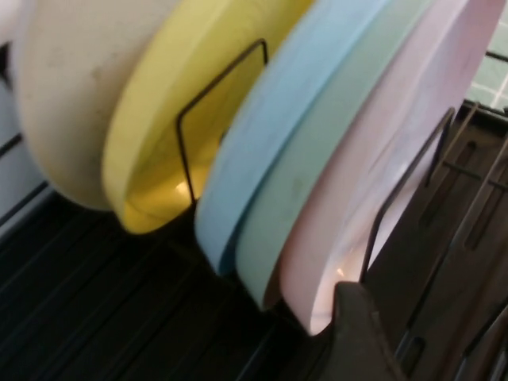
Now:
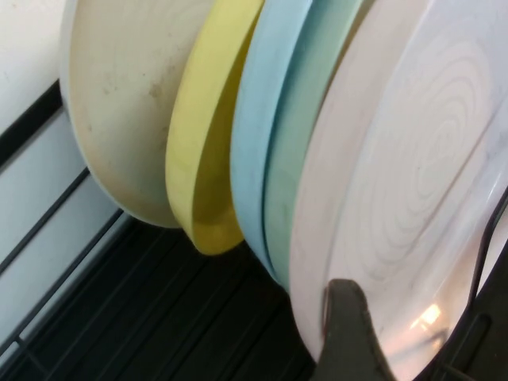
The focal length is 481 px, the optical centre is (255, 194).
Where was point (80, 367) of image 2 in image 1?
out of view
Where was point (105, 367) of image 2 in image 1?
out of view
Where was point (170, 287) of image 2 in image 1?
[71, 276]
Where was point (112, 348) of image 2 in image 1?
[3, 333]
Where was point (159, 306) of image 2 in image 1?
[58, 294]
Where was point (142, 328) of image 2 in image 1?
[38, 314]
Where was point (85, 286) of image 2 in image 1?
out of view
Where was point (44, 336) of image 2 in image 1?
out of view
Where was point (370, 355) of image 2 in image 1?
on the gripper
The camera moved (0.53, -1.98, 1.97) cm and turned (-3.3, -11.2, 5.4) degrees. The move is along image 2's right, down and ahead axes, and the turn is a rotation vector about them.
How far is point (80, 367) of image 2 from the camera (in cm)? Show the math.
Match in image 1: out of view, so can't triangulate
Estimated depth ~ 32.0 cm
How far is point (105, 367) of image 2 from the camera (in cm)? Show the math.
Match in image 1: out of view, so can't triangulate
Estimated depth ~ 31.3 cm
